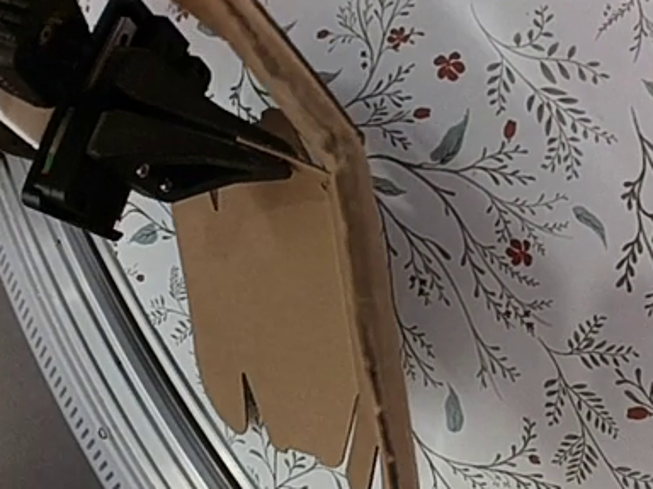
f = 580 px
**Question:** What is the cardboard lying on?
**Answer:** It is on a pale fabric-like surface with a floral and leaf print.

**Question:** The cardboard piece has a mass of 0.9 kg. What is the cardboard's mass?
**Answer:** 0.9 kg.

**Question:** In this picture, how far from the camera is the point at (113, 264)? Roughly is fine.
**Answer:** Approximately 44 centimetres.

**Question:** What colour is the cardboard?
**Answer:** Brown.

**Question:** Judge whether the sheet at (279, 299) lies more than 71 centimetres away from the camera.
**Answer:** No.

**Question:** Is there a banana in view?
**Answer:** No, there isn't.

